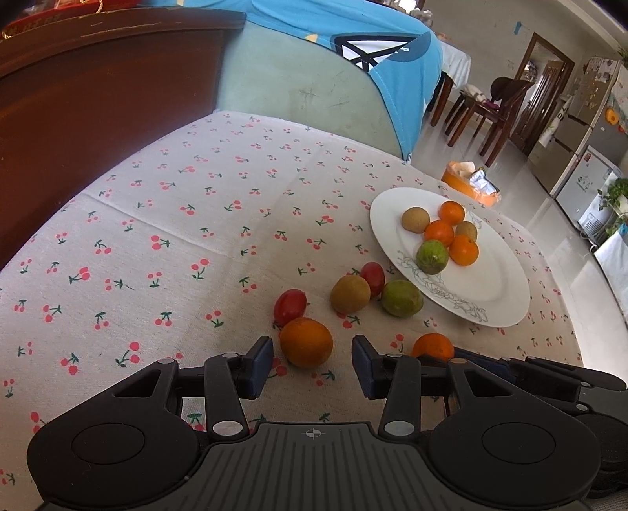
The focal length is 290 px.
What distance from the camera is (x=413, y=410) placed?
0.220 ft

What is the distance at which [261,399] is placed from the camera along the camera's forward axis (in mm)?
151

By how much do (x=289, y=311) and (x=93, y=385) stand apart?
129 millimetres

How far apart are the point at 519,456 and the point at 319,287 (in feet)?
0.59

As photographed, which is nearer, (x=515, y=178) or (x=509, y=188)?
(x=509, y=188)

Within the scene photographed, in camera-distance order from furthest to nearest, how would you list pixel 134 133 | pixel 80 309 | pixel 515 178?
1. pixel 515 178
2. pixel 134 133
3. pixel 80 309

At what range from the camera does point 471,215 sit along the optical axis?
1.135 feet

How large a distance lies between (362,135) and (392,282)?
0.28 m

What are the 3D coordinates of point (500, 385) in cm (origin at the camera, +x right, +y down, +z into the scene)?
(5.7, 3.4, 7.2)

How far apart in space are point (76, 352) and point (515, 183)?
268.6 centimetres

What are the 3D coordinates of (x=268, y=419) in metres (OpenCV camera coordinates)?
(-0.025, 0.080, 0.144)

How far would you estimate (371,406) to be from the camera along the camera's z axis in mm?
164

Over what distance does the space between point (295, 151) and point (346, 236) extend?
0.16m

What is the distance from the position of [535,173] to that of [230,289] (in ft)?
12.27

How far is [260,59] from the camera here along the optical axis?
351 mm

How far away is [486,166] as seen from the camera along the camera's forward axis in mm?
1864

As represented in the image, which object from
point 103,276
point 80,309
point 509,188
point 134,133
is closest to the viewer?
point 80,309

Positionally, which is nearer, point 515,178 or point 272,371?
point 272,371

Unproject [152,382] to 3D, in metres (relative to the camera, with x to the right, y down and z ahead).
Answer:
(-0.053, 0.036, 0.081)

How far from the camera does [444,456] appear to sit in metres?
0.05

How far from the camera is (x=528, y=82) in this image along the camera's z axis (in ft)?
4.46

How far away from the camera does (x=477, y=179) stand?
0.73 meters

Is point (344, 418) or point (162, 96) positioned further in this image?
point (162, 96)
